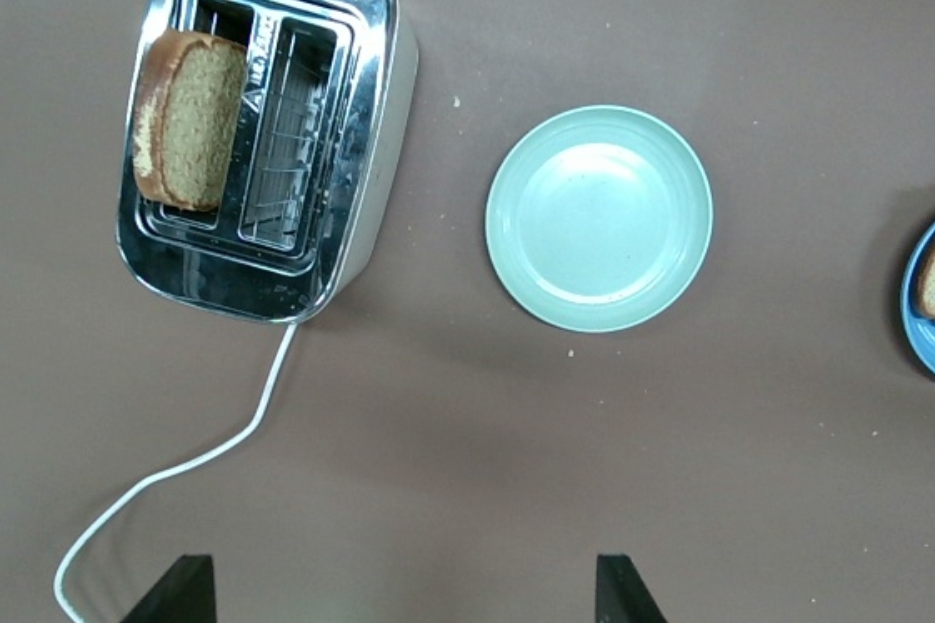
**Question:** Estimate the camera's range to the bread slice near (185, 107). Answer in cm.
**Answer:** Roughly 37.2 cm

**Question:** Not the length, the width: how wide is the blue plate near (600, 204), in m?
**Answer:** Roughly 0.199 m

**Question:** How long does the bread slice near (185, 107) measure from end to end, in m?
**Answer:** Roughly 0.100 m

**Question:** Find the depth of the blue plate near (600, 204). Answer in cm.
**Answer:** Roughly 57.8 cm

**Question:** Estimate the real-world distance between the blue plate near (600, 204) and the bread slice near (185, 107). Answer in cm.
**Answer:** Roughly 35.5 cm

